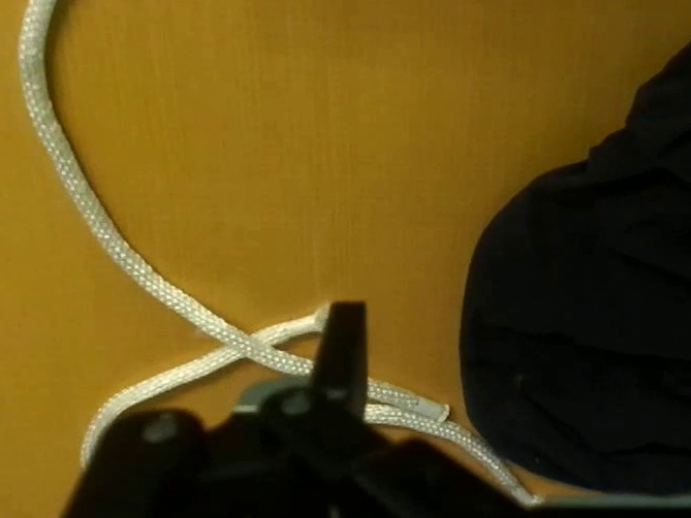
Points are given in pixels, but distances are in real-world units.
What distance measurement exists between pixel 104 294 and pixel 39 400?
4.02 inches

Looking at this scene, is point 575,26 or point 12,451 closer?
point 575,26

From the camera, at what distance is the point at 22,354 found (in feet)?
1.831

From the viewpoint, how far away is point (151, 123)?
48.3cm

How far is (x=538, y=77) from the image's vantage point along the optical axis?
464 mm

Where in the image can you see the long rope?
(105, 226)

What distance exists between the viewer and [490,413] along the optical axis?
557 mm

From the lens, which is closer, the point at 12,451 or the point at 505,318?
the point at 505,318

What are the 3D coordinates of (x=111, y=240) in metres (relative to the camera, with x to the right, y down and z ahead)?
(-0.151, -0.012, 0.513)

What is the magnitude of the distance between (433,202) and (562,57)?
126 millimetres

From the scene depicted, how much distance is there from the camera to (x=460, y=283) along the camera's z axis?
53.3 centimetres

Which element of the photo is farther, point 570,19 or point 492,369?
point 492,369

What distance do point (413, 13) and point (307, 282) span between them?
7.70 inches

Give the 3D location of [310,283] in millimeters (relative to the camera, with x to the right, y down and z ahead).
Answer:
(-23, 17, 533)

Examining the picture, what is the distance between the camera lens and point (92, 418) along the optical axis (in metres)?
0.582

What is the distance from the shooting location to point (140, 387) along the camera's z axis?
0.561m

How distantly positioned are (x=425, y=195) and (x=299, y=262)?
0.098 m

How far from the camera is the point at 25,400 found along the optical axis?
57.5cm
